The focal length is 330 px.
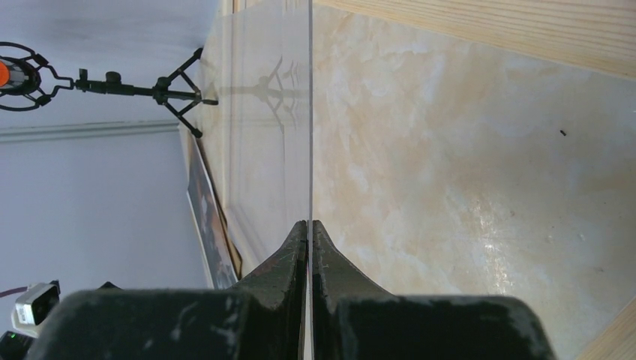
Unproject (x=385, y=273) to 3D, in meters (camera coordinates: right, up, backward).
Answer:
(0.046, -0.062, -0.221)

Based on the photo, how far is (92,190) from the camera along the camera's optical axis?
87.4 cm

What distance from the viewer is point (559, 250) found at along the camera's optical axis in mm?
126

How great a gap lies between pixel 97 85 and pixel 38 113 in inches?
15.41

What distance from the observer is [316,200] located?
0.290 metres

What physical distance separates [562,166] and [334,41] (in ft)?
0.550

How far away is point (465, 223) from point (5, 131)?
1.069m

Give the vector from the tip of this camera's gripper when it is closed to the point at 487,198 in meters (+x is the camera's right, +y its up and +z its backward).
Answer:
(0.082, 0.013, 0.000)

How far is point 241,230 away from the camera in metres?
0.519

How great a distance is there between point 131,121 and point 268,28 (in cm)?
76.1

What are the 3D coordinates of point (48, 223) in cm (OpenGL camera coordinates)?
(-69.1, -10.7, -82.0)

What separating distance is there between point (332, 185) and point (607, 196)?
17.7 cm

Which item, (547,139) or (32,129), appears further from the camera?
(32,129)

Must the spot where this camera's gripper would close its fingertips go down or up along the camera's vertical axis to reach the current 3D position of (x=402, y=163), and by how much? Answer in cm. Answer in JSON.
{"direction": "up", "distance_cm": 3.2}

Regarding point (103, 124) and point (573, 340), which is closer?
point (573, 340)

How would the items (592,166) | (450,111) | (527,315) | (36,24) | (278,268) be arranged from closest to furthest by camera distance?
(527,315)
(278,268)
(592,166)
(450,111)
(36,24)

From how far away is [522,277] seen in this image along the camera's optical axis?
0.459 ft

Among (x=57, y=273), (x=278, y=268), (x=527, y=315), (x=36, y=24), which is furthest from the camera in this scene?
(x=57, y=273)

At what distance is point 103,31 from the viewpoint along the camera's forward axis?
1.677 feet

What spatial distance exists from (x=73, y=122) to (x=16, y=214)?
26.4cm

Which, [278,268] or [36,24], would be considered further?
[36,24]

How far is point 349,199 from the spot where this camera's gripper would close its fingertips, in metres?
0.100

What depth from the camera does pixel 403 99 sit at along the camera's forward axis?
0.604 ft

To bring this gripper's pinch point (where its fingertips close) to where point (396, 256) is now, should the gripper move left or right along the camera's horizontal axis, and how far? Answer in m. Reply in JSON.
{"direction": "right", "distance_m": 0.054}

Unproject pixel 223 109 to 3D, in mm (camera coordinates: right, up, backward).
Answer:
(-149, 113, -507)

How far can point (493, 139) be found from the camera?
0.142 meters

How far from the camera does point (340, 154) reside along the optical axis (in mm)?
247
